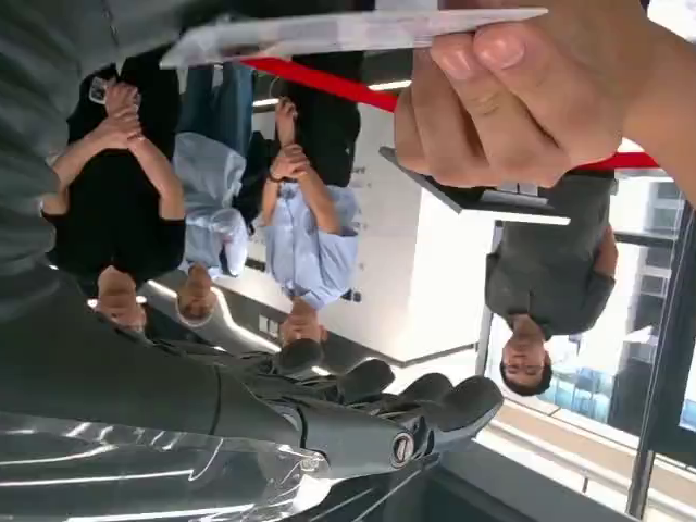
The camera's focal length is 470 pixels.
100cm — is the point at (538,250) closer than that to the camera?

No.

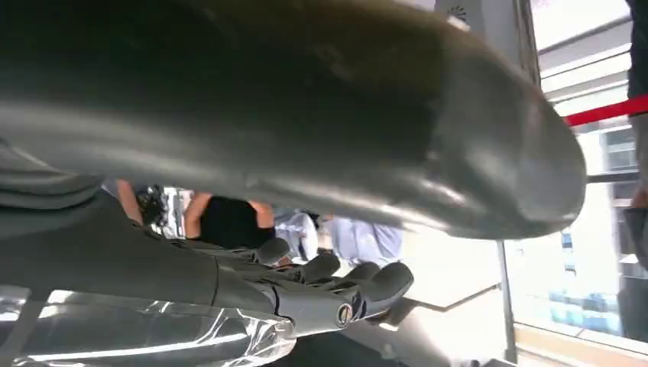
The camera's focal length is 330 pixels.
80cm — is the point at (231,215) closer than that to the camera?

No.

